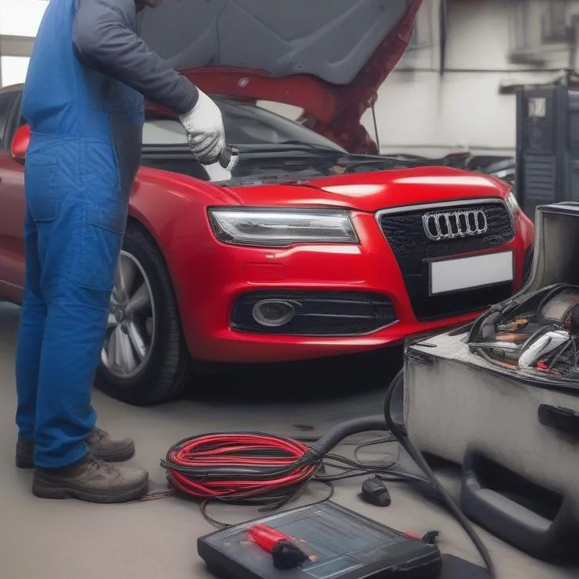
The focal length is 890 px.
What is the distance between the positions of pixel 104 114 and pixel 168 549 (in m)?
1.00

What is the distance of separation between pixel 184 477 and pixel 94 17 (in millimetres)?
1120

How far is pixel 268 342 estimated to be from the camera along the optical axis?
2.63m

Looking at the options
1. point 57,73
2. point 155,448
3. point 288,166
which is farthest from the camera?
point 288,166

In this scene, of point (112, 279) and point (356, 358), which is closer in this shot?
point (112, 279)

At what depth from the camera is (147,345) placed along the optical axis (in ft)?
9.56

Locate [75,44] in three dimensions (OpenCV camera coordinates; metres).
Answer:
(-0.49, -0.56, 2.00)

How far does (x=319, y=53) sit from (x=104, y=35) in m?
1.54

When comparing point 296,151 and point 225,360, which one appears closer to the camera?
point 225,360

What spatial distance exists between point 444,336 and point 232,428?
773mm

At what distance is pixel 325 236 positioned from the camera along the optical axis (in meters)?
2.62

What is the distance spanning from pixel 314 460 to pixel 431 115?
9279 millimetres

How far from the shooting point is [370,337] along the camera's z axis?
2644 mm

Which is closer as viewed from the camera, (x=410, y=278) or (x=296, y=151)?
(x=410, y=278)

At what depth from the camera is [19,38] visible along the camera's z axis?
7.74 m

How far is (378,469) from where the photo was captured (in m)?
2.35

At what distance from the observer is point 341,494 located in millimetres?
2227

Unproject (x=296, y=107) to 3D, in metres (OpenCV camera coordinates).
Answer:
(0.03, -0.75, 3.63)

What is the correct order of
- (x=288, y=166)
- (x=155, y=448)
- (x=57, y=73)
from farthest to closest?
(x=288, y=166) > (x=155, y=448) > (x=57, y=73)

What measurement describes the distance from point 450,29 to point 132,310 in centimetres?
935

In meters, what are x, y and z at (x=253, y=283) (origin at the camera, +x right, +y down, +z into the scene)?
(-0.10, -0.02, 2.58)

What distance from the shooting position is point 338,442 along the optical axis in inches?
91.1

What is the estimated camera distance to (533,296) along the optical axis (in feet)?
7.51
